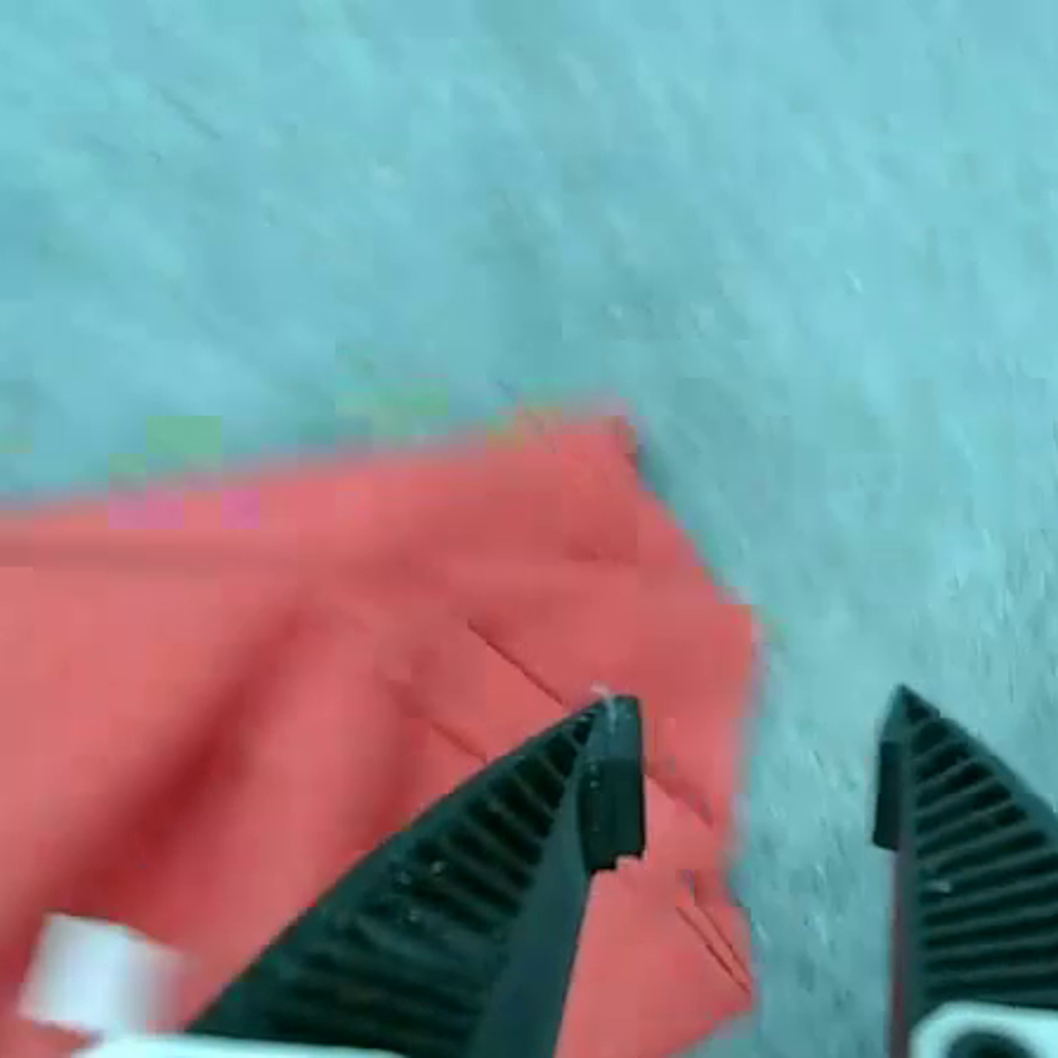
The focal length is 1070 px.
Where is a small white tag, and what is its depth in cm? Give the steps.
Position in the image: (88, 969)
Opposite edges: (31, 962), (170, 1000)
Span in pixels = √((170 − 31)² + (1000 − 962)²) = 144 px
Real span ≈ 2.5 cm
Depth = focal length × real span / span in pixels = 1070 × 2.5 / 144 = 18.6 cm
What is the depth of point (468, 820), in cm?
10.2
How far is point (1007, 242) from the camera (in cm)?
35.7
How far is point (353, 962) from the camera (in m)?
0.085
